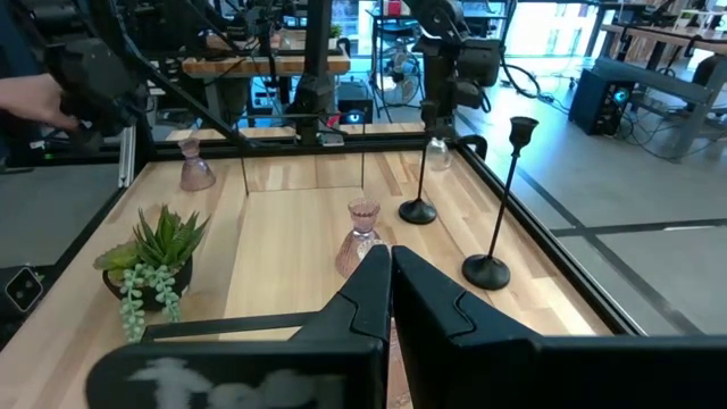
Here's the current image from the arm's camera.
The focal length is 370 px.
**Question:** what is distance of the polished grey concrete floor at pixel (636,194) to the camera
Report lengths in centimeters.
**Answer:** About 242.6 cm from the camera.

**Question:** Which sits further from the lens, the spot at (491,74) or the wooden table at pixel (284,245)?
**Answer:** I'd go with the spot at (491,74).

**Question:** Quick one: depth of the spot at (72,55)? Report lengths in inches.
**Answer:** It's 14.3 in away.

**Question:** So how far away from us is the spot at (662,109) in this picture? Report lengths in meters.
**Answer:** 3.158 m, roughly.

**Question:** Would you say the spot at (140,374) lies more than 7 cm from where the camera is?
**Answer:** nope

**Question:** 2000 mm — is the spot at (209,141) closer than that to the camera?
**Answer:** yep

